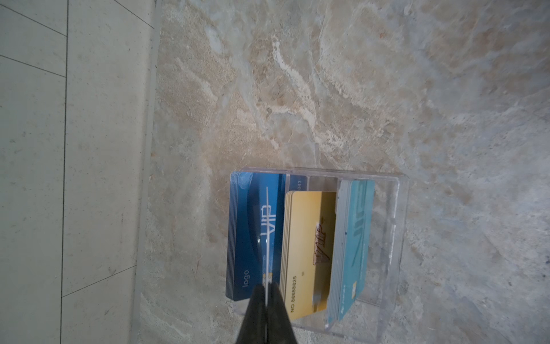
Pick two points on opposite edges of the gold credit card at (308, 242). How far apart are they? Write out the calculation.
True size ≈ 8.3 cm
Endpoints: (304, 315), (311, 191)
Size in pixels = sqrt((311 - 304)^2 + (315 - 191)^2) = 124 px
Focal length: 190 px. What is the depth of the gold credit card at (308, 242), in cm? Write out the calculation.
Depth = focal length * true size / size in pixels = 190 * 8.3 / 124 = 12.7 cm
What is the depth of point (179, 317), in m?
0.256
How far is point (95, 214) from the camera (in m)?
0.249
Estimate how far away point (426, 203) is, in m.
0.150
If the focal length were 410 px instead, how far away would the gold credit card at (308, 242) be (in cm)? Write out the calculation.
Depth = focal length * true size / size in pixels = 410 * 8.3 / 124 = 27.4 cm
